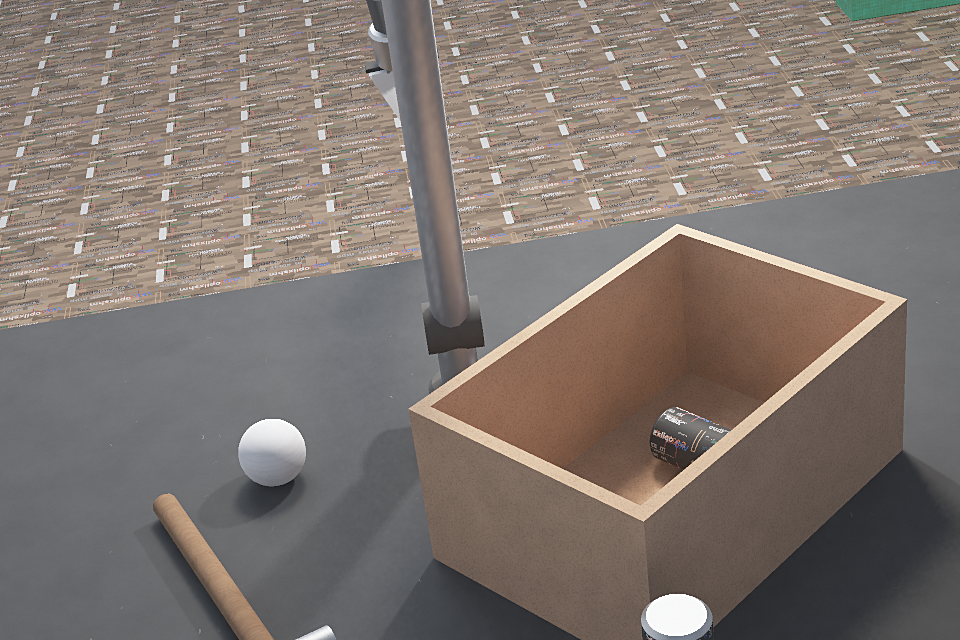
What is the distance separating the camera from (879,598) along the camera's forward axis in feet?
4.552

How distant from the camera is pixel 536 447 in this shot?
1541mm

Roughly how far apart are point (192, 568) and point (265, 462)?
0.430ft

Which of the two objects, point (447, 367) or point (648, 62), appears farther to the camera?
point (648, 62)

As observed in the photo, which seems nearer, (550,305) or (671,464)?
(671,464)

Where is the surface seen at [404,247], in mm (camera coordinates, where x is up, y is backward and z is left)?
(163, -3658, 170)

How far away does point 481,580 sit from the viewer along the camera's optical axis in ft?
4.780

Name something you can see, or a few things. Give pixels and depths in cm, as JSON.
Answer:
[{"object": "ball", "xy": [272, 452], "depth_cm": 157.7}]

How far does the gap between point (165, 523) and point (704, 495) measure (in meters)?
0.548

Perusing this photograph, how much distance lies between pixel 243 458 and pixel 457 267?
28.1cm

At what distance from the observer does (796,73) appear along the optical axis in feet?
13.749

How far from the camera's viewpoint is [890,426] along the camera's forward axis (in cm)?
151.8

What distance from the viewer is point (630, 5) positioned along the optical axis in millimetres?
4706

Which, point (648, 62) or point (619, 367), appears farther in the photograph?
point (648, 62)

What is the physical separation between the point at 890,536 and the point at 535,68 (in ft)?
10.137

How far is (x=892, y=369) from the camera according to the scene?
1484mm

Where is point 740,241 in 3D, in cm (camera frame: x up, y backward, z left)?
(9.3, -191.5, -30.7)

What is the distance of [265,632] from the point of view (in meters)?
1.406
